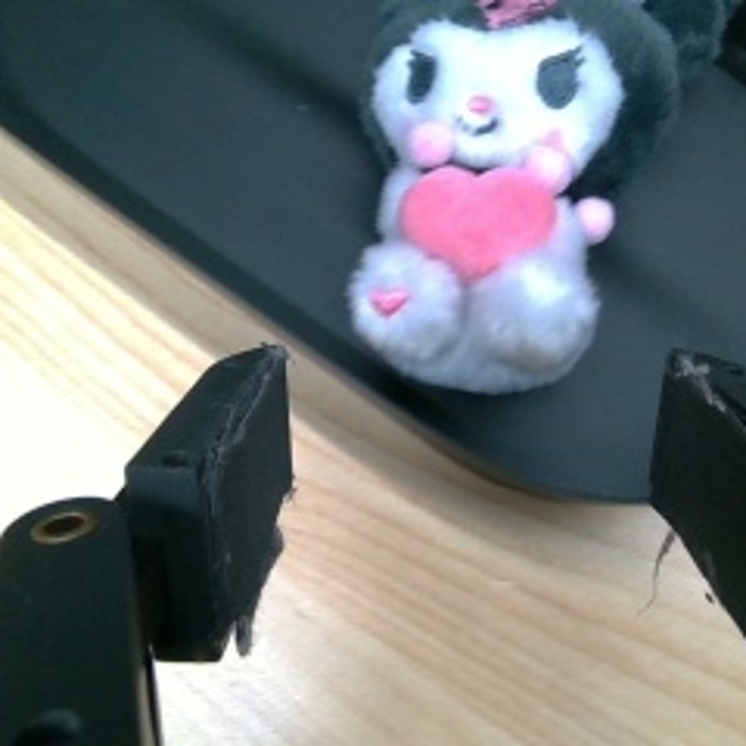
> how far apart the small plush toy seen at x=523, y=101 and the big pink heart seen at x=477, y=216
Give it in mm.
29 mm.
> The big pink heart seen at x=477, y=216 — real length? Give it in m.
0.031 m.
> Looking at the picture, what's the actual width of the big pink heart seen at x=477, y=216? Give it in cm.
2.2 cm.
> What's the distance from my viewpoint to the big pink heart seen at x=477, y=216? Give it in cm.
14.0 cm.
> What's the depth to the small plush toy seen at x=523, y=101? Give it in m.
0.147 m.
